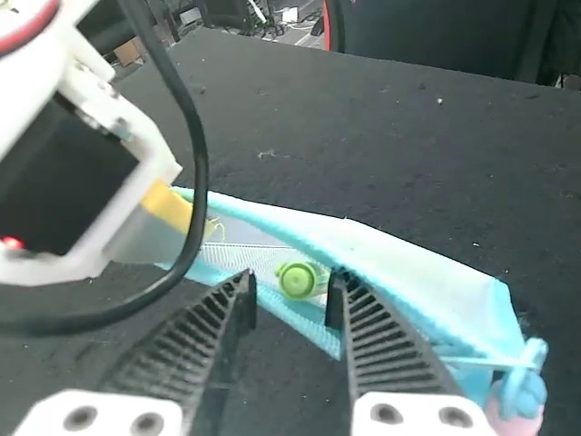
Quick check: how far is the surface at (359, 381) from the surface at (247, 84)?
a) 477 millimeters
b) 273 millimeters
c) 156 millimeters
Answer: a) 477 millimeters
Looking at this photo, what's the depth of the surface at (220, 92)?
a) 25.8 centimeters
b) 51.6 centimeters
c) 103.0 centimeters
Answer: b) 51.6 centimeters
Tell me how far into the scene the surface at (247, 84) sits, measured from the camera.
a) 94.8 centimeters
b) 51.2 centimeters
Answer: b) 51.2 centimeters
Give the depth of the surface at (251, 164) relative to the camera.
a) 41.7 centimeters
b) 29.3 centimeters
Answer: a) 41.7 centimeters
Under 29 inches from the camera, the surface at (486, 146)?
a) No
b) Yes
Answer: b) Yes
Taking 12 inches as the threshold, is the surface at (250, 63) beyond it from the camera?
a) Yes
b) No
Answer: a) Yes
